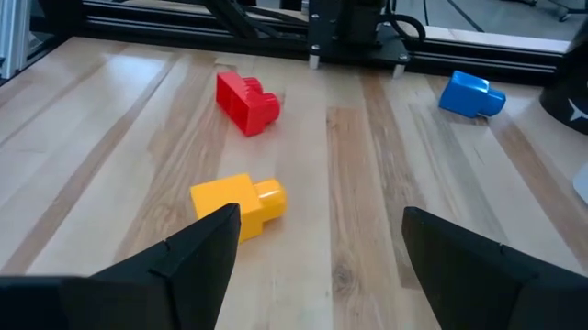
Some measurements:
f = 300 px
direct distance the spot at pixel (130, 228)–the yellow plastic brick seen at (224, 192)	7.0 cm
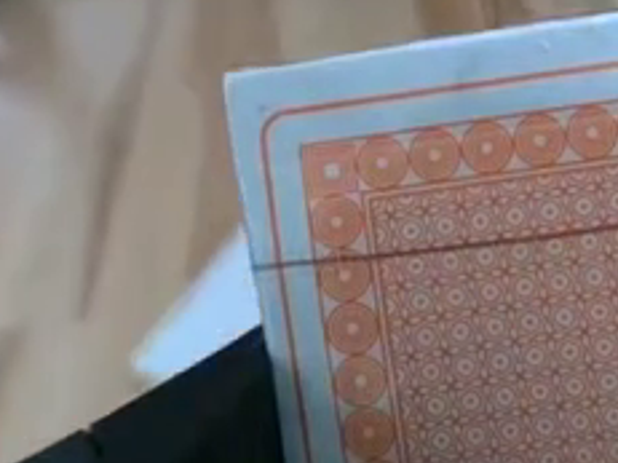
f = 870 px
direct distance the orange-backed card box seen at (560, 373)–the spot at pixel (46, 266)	41.5 cm
